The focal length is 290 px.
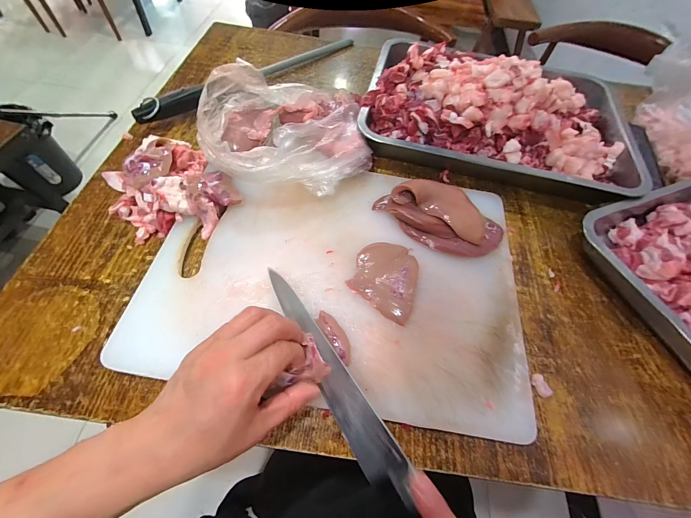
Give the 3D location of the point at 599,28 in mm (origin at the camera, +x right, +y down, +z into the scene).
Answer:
(608, -551, 700)

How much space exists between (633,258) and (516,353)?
20.2 centimetres

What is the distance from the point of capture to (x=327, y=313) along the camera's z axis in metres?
0.29

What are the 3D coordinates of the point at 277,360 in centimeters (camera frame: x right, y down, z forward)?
(-5.1, 7.6, 21.8)

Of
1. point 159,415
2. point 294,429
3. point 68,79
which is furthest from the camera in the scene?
point 68,79

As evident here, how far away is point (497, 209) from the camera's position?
1.265 ft

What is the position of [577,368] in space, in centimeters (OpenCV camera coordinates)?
(23.6, 11.1, 29.8)

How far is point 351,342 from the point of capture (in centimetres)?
28.4

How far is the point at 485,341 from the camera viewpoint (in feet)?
0.96

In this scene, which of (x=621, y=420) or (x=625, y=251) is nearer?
(x=621, y=420)

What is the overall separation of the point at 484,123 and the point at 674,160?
32.3cm

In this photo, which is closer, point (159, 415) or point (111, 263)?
point (159, 415)

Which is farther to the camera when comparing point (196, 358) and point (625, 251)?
point (625, 251)

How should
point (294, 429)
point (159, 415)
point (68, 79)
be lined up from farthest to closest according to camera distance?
point (68, 79), point (294, 429), point (159, 415)

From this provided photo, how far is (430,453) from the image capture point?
0.828ft

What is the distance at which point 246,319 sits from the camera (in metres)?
0.23

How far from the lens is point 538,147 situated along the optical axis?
0.40 m

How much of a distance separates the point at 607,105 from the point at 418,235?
1.365ft

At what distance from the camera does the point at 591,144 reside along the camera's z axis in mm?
380

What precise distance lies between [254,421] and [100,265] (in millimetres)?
250

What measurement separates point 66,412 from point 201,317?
127 mm

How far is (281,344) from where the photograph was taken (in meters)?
0.23

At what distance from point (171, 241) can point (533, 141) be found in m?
0.47
